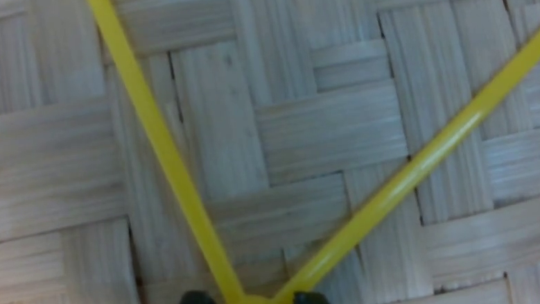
Input: Calculate the distance from the point seen at (279,135) to the spot at pixel (101,23). No need to be exact.
Output: Approx. 38mm.
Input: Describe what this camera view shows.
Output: A pale woven surface, made of wide flat strips like bamboo, fills the background. Two thin yellow strips form a V shape across it, meeting near the bottom edge. Small dark tips, probably the gripper's, show beside the point where they meet.
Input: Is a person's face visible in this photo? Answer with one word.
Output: No
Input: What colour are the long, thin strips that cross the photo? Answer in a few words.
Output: Bright yellow
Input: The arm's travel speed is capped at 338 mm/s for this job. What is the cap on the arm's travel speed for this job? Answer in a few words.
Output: 338 mm/s
Input: How far is the spot at pixel (312,82) from where the picture was taken? No need to be exact.
Output: Approx. 115mm.
Input: Along the viewing direction, how far away is the spot at pixel (414,239)? No need to be exact.
Output: Approx. 116mm.
Input: The point seen at (279,135) is how far from the camera? No need to be exact.
Output: Approx. 114mm.
